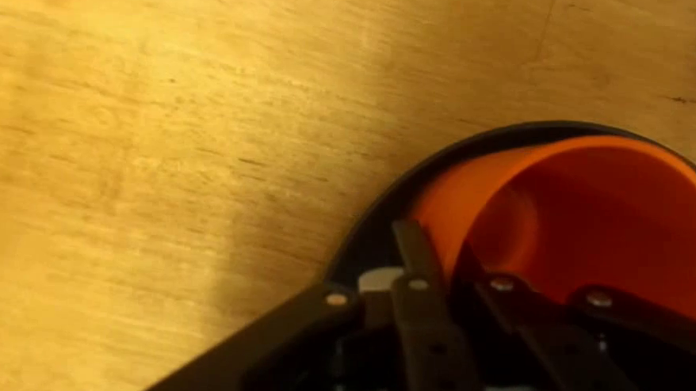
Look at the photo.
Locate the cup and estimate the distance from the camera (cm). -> (614, 216), 20.9 centimeters
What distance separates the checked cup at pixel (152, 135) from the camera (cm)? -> I can't spot any checked cup.
